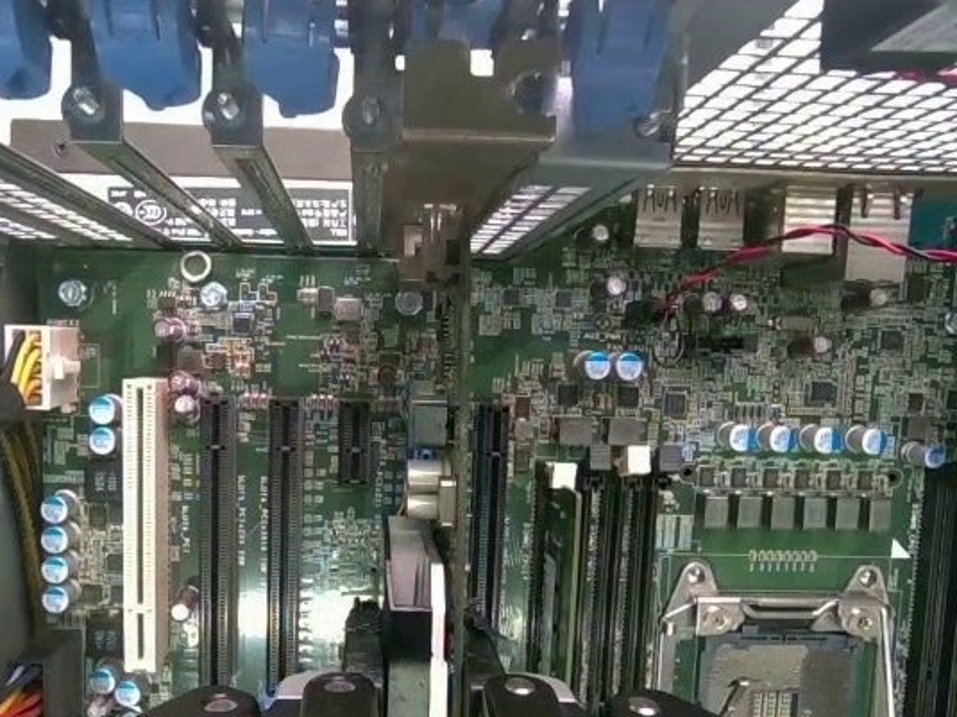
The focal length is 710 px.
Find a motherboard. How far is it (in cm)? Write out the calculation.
Pixel: (677, 497)
Edges: (46, 447), (922, 511)
Span in pixels = √((922 - 46)² + (511 - 447)²) = 878 px
Physical span ≈ 27.4 cm
Depth = focal length · physical span / span in pixels = 710 · 27.4 / 878 = 22.2 cm
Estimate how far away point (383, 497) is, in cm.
21.7
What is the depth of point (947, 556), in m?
0.220
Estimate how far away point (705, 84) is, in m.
0.124
